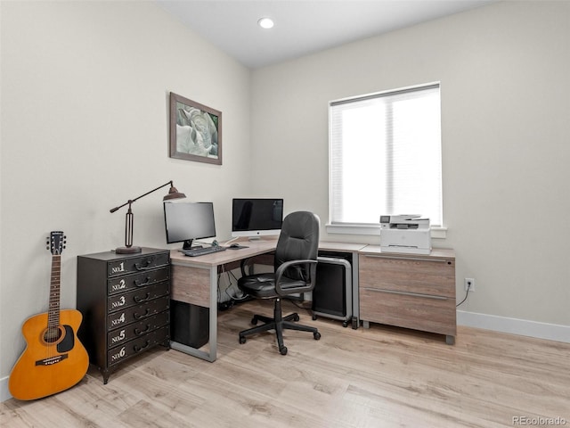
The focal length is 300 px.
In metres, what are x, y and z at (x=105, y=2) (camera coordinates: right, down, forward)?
(-1.40, -1.65, 2.30)

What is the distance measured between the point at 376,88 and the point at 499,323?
2.60 metres

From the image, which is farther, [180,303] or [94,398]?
[180,303]

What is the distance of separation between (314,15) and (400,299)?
2.78m

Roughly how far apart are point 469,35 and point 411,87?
2.10ft

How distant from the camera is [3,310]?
177 cm

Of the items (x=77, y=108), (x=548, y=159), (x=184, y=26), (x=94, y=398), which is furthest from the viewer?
(x=184, y=26)

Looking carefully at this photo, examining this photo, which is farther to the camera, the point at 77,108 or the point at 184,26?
the point at 184,26

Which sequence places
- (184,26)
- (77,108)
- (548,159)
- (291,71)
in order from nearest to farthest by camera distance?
(77,108) → (548,159) → (184,26) → (291,71)

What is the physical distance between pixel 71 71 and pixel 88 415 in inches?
87.1

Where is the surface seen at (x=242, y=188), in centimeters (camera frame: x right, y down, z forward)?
(-56, -33, 389)

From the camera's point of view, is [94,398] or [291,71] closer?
[94,398]

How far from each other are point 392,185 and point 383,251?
857 mm

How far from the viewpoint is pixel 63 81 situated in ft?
6.73

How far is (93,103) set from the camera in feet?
7.32

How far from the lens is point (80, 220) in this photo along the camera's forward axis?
7.05 feet

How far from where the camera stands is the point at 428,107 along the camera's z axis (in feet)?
9.90

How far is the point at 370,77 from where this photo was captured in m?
3.25

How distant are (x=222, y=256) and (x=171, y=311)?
64 cm

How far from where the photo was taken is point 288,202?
3760 mm

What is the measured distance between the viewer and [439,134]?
2961 mm

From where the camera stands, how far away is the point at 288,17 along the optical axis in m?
2.89

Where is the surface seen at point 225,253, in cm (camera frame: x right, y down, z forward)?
(-51, 34, 254)
